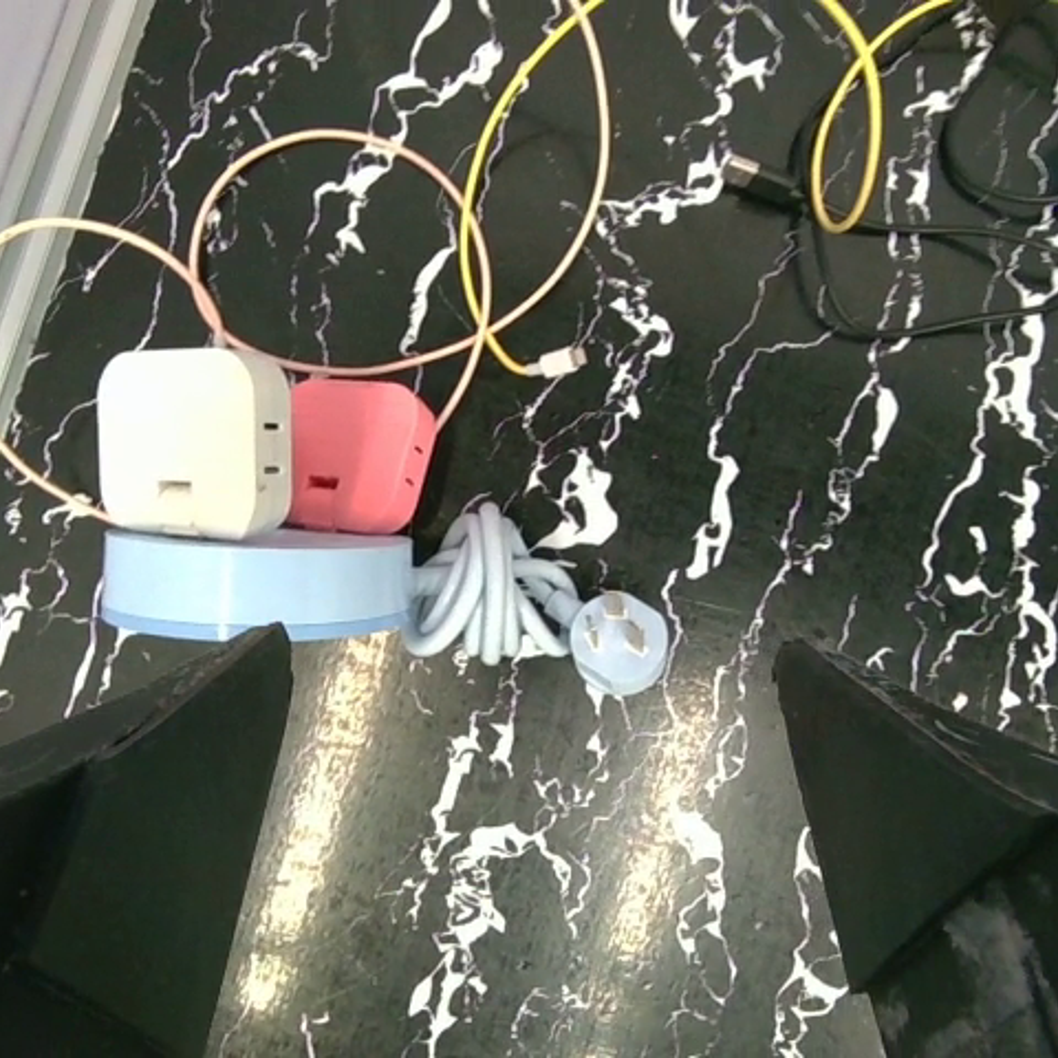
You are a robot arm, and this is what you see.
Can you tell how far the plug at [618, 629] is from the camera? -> 31.2 centimetres
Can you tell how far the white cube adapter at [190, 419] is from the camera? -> 25.2 centimetres
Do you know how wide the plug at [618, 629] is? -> 3.5 centimetres
